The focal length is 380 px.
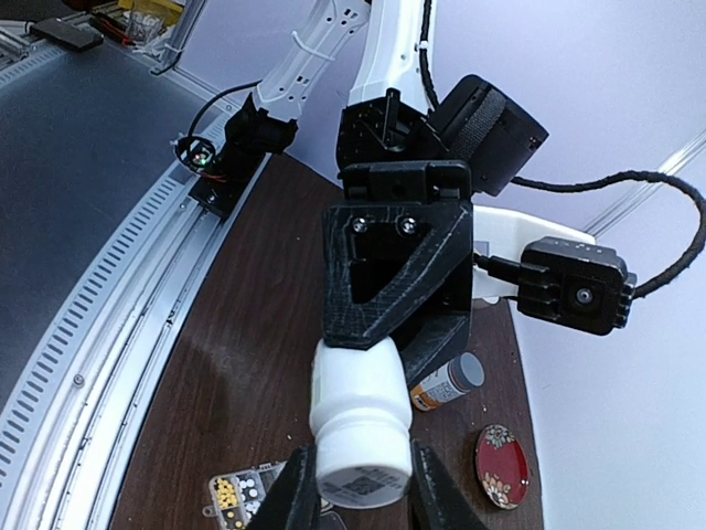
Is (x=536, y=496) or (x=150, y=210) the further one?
(x=536, y=496)

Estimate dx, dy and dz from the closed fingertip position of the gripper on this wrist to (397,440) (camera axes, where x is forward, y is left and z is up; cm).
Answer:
(-0.9, -0.8, 1.1)

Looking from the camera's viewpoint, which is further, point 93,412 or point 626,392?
point 626,392

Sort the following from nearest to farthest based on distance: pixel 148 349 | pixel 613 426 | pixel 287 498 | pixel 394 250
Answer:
pixel 287 498 → pixel 394 250 → pixel 148 349 → pixel 613 426

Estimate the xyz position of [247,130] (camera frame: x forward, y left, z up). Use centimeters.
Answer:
(47.0, 15.0, 17.7)

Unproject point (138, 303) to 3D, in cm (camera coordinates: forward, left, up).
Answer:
(36.2, 24.2, -4.5)

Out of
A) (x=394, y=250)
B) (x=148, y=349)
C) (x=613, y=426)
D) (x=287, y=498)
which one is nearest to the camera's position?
(x=287, y=498)

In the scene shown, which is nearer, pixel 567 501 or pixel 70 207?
pixel 70 207

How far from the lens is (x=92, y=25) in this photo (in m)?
0.546

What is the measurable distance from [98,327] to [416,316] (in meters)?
0.331

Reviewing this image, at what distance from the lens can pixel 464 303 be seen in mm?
172

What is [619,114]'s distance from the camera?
62.3 centimetres

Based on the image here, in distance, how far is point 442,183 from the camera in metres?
0.167

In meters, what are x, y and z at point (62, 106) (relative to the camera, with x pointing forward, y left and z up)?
(0.415, 0.455, 0.239)

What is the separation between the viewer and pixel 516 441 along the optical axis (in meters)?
0.596

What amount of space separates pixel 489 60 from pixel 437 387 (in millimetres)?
574

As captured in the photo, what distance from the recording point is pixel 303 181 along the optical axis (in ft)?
2.265

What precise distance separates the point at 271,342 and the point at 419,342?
332 millimetres

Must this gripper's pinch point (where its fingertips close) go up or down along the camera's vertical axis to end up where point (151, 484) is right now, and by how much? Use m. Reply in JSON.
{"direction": "down", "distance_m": 0.151}

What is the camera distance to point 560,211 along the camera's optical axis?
81.9 centimetres

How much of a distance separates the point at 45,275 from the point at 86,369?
11.4 cm

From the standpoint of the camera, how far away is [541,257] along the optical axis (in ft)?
0.486

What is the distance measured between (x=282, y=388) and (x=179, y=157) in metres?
0.373

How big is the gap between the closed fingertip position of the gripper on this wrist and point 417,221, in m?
0.095

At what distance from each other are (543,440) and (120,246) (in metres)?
0.841

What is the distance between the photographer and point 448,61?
60.9 cm

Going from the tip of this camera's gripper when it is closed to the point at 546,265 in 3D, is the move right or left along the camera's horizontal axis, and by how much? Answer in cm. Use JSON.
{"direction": "right", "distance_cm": 7.9}
